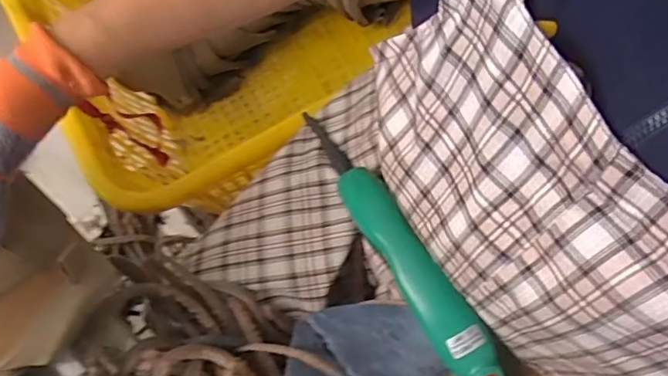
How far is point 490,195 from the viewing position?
0.297 m

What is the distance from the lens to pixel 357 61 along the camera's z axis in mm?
1103

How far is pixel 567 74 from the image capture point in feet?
0.784

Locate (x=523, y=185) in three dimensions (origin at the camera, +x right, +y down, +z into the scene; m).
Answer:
(0.099, -0.001, 0.283)

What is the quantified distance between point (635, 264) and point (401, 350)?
234mm

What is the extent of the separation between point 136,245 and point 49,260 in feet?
2.151

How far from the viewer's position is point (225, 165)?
62.6cm

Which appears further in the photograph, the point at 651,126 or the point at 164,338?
the point at 164,338

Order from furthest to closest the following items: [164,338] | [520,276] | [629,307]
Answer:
[164,338] → [520,276] → [629,307]

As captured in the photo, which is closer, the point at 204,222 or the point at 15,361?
the point at 15,361

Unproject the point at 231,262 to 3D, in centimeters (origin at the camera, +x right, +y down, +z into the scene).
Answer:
(-9.2, 6.6, 49.0)

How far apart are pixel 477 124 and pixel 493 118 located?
1.2 centimetres

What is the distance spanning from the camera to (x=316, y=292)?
0.480 metres

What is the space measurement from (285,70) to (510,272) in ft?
2.798

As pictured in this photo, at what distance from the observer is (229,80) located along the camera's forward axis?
3.479 ft

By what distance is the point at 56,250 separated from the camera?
384mm

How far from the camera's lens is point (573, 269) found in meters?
0.264

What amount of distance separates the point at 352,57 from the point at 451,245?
81.7 centimetres

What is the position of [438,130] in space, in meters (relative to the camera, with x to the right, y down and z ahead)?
(0.062, -0.034, 0.326)

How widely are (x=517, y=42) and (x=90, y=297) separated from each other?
0.314m

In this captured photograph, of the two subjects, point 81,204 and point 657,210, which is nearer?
point 657,210

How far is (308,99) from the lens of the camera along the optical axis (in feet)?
3.608

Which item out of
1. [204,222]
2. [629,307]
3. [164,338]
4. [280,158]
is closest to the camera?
[629,307]
